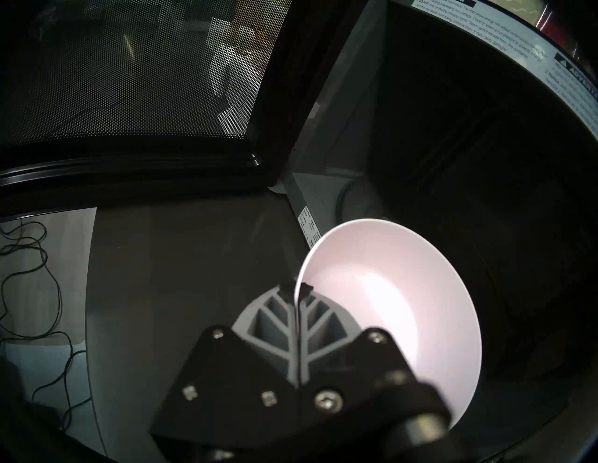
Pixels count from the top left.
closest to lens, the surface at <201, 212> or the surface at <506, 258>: surface at <201, 212>
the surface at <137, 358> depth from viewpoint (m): 0.161
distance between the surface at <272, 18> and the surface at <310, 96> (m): 0.088
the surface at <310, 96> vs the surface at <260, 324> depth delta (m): 0.143
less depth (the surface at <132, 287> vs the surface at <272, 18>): surface at <272, 18>
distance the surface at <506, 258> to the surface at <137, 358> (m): 0.552
